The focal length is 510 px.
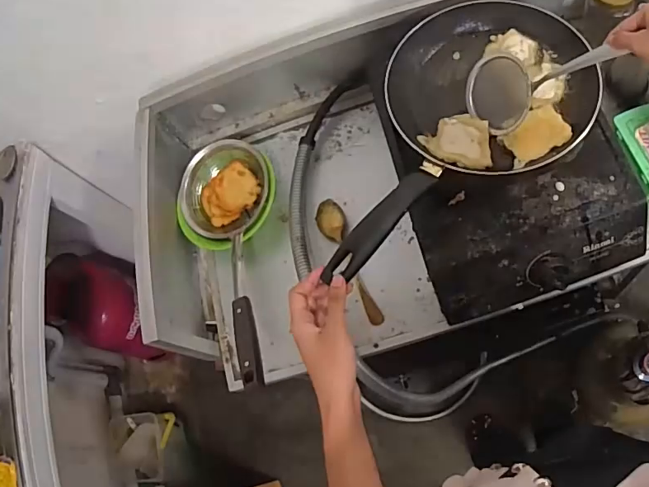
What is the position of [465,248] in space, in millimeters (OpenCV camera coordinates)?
(158, 6, 554)

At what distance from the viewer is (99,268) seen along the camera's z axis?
1.227 meters

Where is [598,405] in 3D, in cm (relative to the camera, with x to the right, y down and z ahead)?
(65.8, 42.3, 109.1)

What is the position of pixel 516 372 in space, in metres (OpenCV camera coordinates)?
(0.463, 0.329, 1.172)

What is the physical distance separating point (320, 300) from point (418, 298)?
24.3 cm

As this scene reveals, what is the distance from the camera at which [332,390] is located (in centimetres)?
42.4

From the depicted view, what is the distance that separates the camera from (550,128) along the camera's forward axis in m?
0.529

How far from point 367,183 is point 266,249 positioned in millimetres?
184

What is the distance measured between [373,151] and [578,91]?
1.108ft

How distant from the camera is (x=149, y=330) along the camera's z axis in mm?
598

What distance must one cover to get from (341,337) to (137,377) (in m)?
1.379

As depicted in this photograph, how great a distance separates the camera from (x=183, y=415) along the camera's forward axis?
1457 mm

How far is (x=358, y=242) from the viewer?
0.484m

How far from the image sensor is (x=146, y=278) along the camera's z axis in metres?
0.624

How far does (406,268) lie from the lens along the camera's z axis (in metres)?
0.701

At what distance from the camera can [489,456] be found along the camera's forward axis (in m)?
1.200
